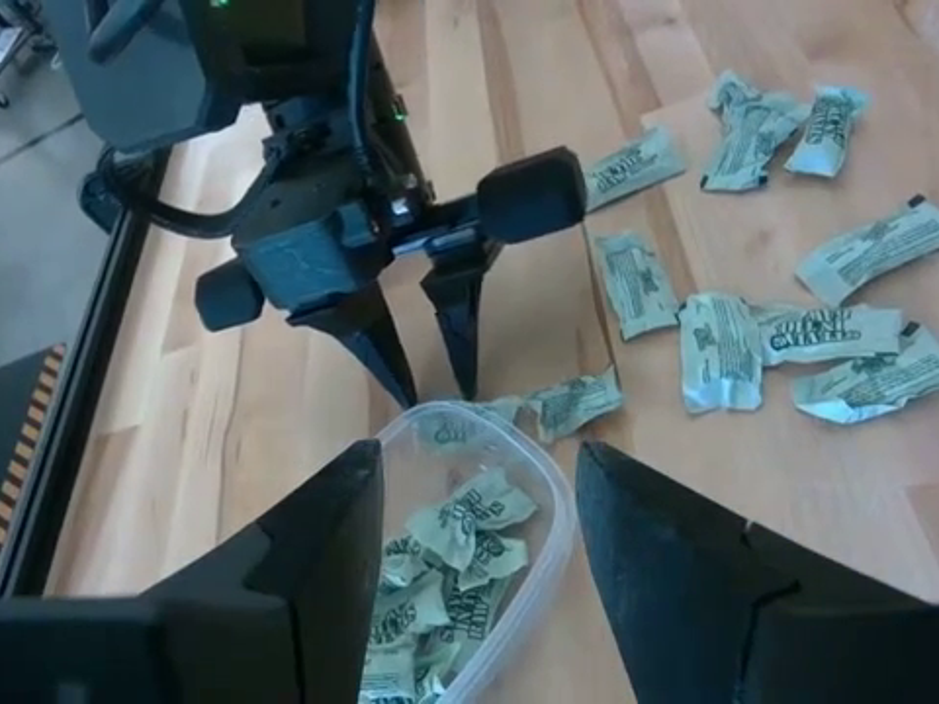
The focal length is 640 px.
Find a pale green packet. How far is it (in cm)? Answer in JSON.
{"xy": [634, 274], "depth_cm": 30.5}
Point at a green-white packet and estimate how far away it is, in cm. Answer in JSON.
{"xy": [877, 247], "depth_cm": 26.0}
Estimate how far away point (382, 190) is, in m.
0.233
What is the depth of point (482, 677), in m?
0.216
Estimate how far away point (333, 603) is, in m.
0.070
